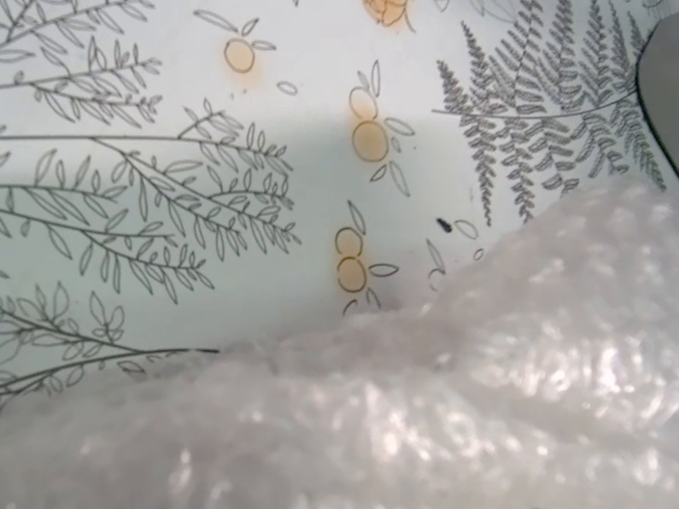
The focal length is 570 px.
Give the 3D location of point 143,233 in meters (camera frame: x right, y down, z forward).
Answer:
(-0.043, -0.004, 0.120)

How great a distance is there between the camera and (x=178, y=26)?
0.14m

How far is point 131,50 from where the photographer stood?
5.03 inches

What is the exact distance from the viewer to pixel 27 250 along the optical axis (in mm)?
103

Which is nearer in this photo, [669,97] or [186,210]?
[186,210]

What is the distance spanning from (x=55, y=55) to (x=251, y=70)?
0.05 m

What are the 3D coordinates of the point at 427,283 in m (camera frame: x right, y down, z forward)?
(0.023, 0.009, 0.171)

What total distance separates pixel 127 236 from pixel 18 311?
1.08 inches

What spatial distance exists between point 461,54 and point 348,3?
44 mm

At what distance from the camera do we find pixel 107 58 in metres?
0.12

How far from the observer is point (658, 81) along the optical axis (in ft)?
0.87

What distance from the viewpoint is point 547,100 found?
0.740 feet

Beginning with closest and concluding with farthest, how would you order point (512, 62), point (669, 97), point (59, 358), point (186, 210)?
point (59, 358)
point (186, 210)
point (512, 62)
point (669, 97)

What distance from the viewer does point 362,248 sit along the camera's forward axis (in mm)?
159

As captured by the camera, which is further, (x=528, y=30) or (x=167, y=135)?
(x=528, y=30)

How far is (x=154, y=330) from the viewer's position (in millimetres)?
117

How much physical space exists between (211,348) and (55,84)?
61 millimetres

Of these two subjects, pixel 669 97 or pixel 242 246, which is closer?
pixel 242 246

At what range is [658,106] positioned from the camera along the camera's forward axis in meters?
0.27

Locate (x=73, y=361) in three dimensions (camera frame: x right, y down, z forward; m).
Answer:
(-0.052, 0.020, 0.104)

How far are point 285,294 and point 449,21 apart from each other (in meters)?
0.10

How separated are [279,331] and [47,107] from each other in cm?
6.8

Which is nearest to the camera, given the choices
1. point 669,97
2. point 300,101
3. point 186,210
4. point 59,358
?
point 59,358
